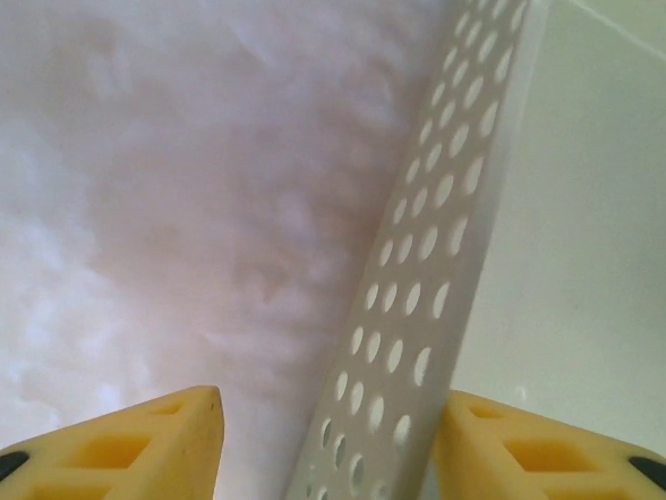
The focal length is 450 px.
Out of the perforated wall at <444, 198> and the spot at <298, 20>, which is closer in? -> the perforated wall at <444, 198>
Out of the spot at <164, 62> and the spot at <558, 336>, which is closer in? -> the spot at <164, 62>
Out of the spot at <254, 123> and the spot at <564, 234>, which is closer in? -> the spot at <254, 123>
